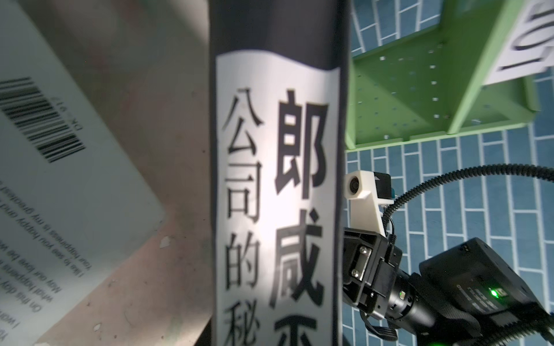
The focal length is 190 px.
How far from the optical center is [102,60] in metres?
0.162

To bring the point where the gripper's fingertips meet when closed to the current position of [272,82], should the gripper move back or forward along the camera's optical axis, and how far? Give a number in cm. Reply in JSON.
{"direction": "back", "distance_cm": 4.0}

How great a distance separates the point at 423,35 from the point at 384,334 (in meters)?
0.479

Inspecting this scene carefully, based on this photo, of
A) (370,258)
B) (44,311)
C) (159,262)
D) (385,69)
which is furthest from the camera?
(385,69)

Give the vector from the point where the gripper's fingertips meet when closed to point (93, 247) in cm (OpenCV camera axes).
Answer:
(-10.7, -1.8, 2.5)

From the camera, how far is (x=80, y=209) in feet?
0.376

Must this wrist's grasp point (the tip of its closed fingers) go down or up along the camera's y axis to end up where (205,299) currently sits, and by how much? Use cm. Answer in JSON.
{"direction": "down", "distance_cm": 7.3}

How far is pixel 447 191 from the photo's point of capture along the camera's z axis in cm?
53.2

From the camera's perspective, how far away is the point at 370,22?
1.533 feet

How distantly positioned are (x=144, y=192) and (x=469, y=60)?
1.159 ft

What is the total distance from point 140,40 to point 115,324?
0.240 m

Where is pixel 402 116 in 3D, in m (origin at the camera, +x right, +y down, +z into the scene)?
(0.249, -0.128, 0.364)

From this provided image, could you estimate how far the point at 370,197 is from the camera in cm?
20.5

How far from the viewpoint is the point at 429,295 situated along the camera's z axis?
18.6 cm

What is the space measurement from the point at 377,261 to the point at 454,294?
3.23 inches

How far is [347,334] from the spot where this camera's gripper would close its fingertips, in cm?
76.5

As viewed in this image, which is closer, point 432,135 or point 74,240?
point 74,240

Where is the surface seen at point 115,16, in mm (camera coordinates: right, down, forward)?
(-135, -143, 171)

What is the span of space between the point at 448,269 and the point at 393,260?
6.4cm

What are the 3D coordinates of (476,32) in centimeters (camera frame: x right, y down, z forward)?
(20.9, -14.9, 19.7)

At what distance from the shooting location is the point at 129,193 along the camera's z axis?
13.6 cm

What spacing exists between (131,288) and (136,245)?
0.203 ft

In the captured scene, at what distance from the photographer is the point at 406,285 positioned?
19.6 cm

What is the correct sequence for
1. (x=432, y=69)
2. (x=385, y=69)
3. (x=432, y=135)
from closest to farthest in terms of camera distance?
(x=432, y=135), (x=432, y=69), (x=385, y=69)

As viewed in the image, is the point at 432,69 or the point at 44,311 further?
the point at 432,69

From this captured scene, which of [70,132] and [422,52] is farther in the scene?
[422,52]

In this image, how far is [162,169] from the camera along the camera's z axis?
0.198 m
